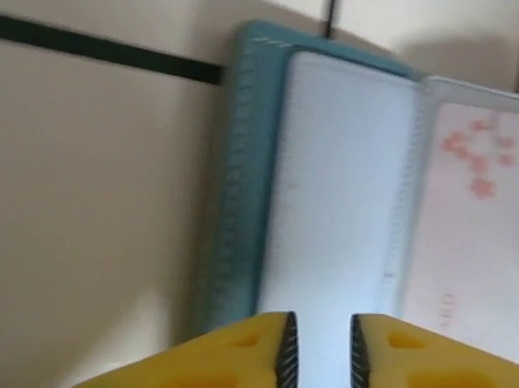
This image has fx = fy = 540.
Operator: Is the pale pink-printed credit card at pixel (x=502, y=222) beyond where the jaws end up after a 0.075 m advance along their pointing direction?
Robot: No.
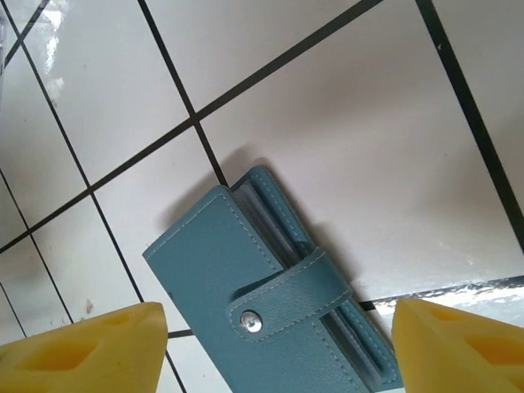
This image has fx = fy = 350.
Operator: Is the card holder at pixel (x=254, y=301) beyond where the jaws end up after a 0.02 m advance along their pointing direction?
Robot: Yes.
